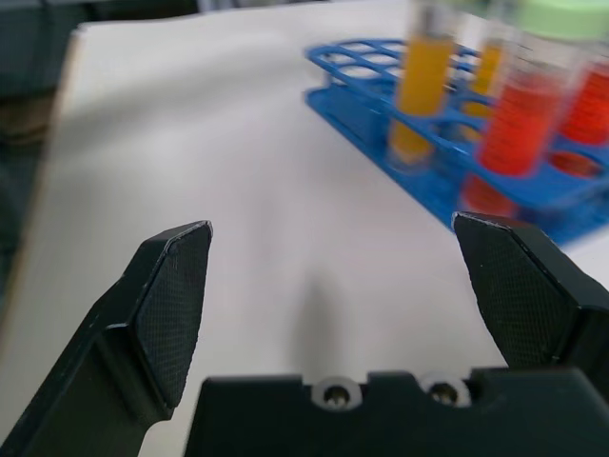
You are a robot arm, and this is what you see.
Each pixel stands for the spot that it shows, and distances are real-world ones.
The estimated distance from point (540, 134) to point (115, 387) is 191 mm.
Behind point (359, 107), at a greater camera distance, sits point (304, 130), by 41 mm.
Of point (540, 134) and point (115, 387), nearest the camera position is point (115, 387).
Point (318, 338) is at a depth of 166 mm.
